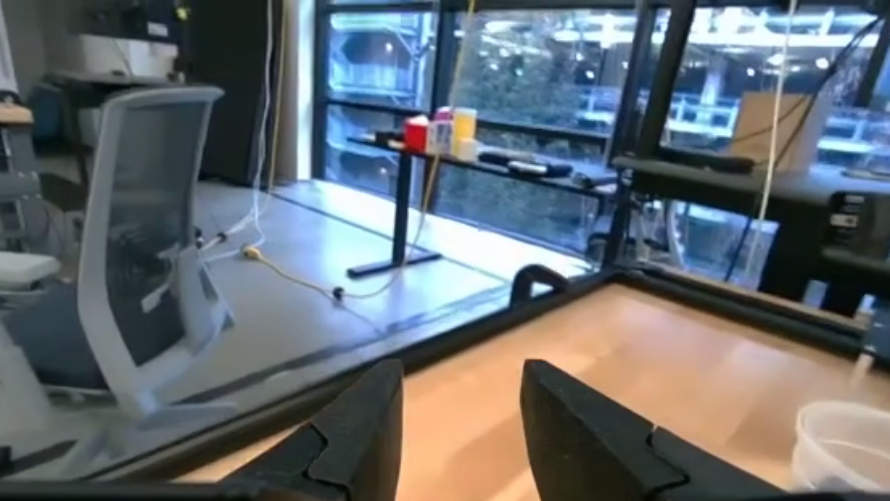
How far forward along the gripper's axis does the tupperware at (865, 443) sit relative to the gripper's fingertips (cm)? Close to 18.1 centimetres.
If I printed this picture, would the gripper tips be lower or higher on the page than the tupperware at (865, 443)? The gripper tips are higher in the picture.
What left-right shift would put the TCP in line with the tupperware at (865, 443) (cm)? Something like 27.3 centimetres to the right.
